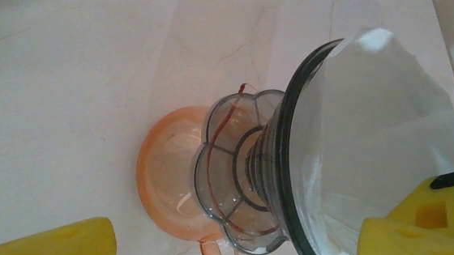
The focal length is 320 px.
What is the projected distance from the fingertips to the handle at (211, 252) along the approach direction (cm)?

9.3 cm.

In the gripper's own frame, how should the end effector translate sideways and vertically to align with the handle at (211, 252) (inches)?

Left: 0.7 in, down: 4.6 in.

